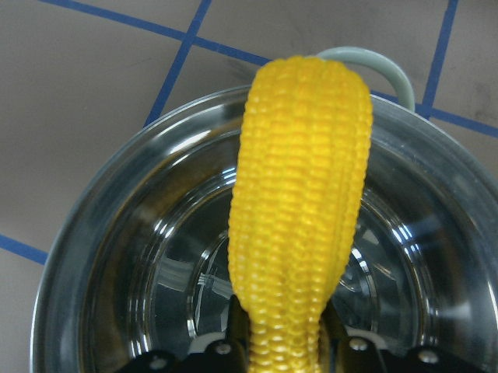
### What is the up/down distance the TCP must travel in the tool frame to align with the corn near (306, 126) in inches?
Up by 3.3in

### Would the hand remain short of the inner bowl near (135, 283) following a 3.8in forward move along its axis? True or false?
False

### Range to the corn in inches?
Approximately 5.0in

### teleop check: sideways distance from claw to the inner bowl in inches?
Left by 3.4in

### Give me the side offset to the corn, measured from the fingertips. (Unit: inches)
Right by 0.3in

